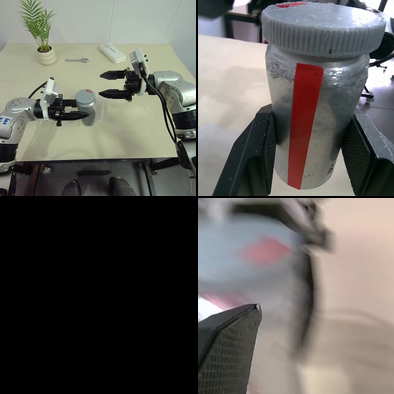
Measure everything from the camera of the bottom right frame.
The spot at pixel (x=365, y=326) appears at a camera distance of 0.366 meters.
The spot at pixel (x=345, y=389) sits 0.307 meters from the camera.
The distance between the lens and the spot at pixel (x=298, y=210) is 0.208 meters.
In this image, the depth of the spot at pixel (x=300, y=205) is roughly 0.213 meters.
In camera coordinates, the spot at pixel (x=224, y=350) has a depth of 0.081 meters.
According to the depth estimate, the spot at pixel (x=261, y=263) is 0.125 meters from the camera.
